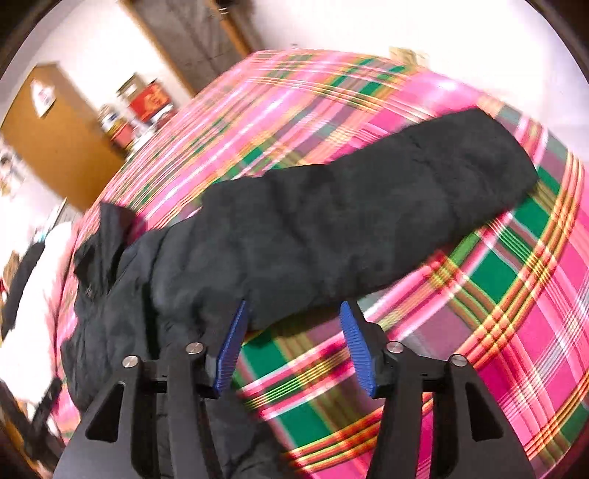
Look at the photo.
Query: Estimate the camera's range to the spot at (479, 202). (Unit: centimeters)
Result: 14.7 centimeters
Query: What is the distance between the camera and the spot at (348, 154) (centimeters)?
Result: 22.8 centimeters
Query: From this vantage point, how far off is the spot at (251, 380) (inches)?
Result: 7.4 inches
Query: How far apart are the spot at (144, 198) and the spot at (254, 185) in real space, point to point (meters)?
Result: 0.473 meters
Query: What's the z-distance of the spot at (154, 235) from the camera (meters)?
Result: 0.310 meters
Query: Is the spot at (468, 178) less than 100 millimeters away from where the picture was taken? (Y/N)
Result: N
